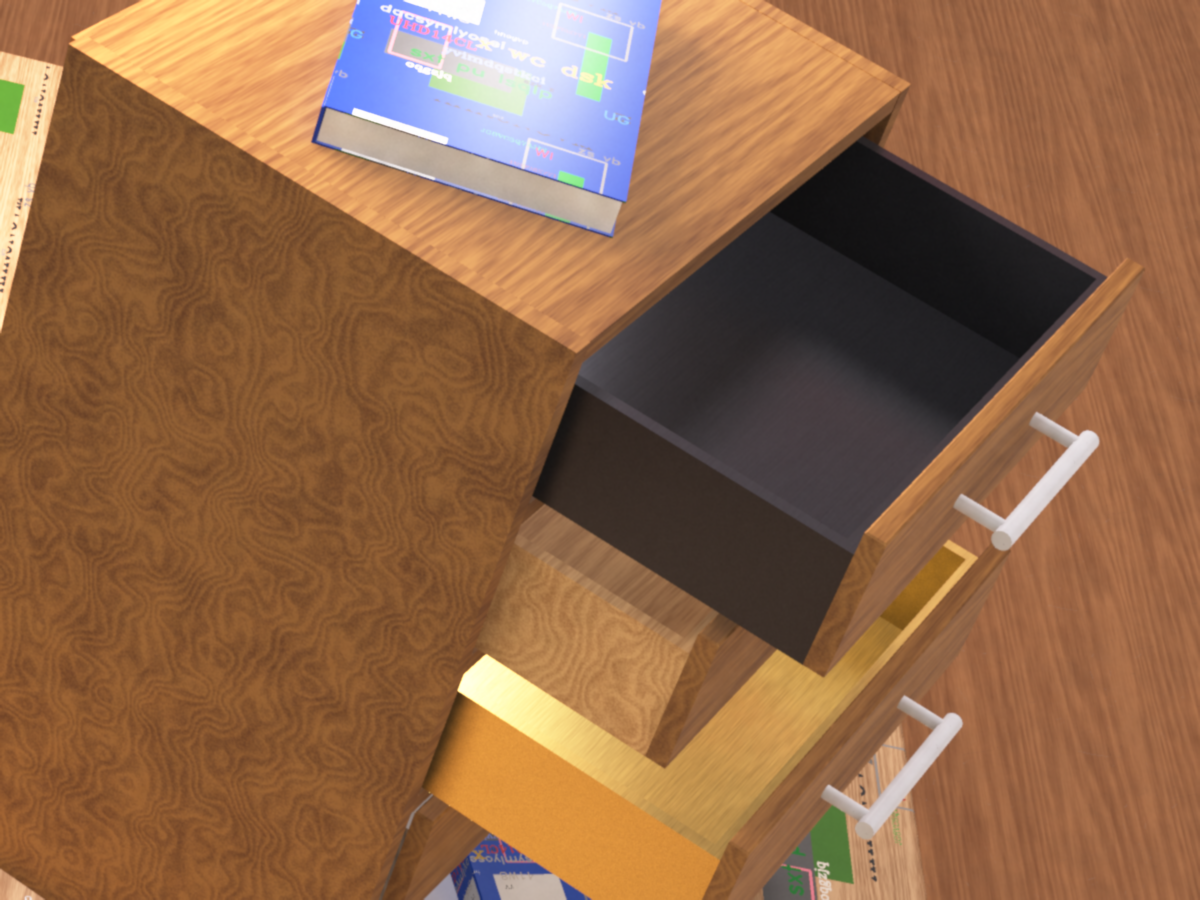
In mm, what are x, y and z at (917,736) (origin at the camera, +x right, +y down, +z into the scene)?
(362, 327, 3590)

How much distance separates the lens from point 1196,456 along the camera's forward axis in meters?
4.220

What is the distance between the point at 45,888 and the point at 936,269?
24.43 inches

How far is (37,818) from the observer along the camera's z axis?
1.787 meters

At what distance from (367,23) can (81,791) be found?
18.64 inches

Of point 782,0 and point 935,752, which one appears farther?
point 782,0

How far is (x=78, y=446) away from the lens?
1.645 metres

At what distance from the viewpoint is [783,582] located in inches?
58.49

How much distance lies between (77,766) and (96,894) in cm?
8.6

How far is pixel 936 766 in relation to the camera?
355.9 centimetres

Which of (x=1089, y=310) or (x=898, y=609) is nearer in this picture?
(x=1089, y=310)

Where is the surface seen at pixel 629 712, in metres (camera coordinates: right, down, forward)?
(0.015, 0.131, 1.567)

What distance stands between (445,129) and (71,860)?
0.517 m

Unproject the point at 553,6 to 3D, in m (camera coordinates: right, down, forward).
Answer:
(-0.025, -0.234, 1.659)

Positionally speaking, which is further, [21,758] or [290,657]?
[21,758]

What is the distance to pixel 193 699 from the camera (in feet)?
5.524

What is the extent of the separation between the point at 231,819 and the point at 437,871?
11.7cm

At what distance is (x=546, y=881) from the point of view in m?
1.883

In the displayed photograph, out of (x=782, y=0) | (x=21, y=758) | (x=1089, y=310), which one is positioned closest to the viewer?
(x=1089, y=310)

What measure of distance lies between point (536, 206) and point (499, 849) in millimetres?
503

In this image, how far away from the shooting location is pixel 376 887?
1.680m

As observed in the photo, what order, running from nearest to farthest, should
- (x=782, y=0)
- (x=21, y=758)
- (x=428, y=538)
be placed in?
(x=428, y=538)
(x=21, y=758)
(x=782, y=0)

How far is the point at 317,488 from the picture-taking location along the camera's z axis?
1.575 meters
